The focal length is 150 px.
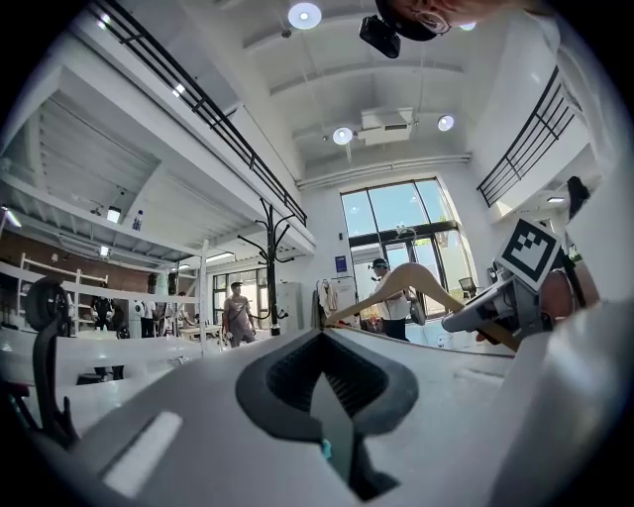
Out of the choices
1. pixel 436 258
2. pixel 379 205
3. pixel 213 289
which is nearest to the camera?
pixel 436 258

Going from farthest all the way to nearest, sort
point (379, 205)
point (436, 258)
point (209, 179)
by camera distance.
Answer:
point (379, 205)
point (436, 258)
point (209, 179)

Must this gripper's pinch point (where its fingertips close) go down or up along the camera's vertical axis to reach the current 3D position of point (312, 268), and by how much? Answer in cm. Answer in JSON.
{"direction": "down", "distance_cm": 41.0}

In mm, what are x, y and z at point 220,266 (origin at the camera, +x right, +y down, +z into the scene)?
(-3592, 522, 4920)

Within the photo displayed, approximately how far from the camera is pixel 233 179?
155.1cm

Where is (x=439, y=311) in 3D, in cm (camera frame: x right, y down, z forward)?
(335.3, 163.0, 331.6)

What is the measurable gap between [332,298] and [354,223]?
7.609ft

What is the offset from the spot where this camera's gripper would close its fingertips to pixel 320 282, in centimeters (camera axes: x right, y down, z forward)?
(5.4, 74.6, 381.0)

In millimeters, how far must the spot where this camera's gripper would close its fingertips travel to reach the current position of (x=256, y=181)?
2232

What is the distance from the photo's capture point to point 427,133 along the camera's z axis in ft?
11.235

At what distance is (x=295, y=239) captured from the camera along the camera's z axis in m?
3.221

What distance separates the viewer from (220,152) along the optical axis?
4.130 feet

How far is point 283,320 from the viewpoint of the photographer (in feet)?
11.960

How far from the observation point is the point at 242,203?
69.42 inches

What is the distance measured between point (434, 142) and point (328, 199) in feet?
14.496

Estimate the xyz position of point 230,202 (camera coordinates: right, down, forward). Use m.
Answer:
(-1.122, -0.644, 1.699)

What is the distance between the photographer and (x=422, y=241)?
3.851 m

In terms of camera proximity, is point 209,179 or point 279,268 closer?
point 209,179

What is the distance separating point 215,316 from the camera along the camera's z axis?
15.313 feet

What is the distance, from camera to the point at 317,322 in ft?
11.657

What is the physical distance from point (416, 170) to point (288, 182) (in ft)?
13.492

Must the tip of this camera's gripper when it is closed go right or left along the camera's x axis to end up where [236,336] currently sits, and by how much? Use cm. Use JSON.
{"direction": "left", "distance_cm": 143.5}

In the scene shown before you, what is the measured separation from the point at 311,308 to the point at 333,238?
2.065 m

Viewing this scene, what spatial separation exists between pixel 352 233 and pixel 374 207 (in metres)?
1.116

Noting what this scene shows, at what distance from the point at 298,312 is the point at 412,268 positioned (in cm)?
390.4

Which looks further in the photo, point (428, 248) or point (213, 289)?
point (213, 289)

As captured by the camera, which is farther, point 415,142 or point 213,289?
point 213,289
